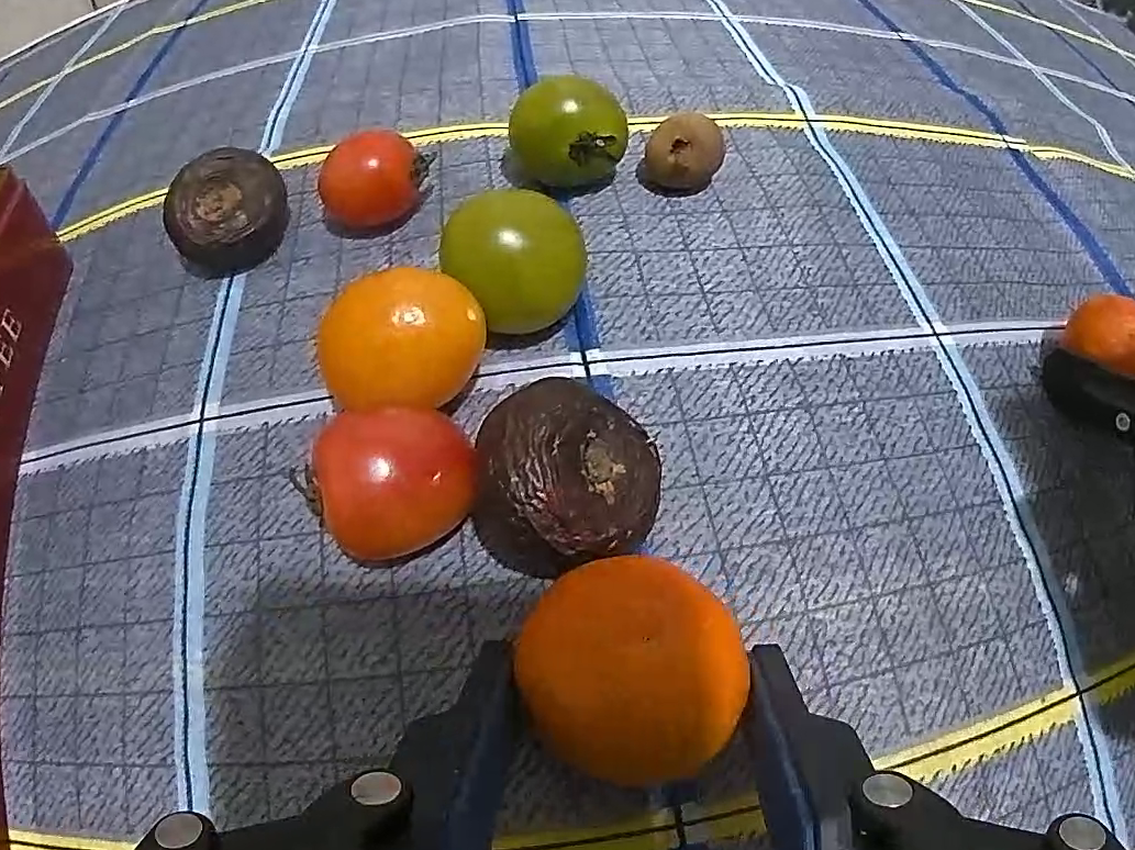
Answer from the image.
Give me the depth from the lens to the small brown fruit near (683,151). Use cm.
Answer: That's 18.7 cm.
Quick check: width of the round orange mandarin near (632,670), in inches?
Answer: I'd estimate 1.5 in.
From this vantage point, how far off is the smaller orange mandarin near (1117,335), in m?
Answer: The smaller orange mandarin near (1117,335) sits about 0.156 m away.
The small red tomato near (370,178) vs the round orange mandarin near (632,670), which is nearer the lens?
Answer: The round orange mandarin.
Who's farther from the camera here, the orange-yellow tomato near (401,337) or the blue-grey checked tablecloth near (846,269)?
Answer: It would be the blue-grey checked tablecloth.
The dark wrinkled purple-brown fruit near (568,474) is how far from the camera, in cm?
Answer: Roughly 12.3 cm.
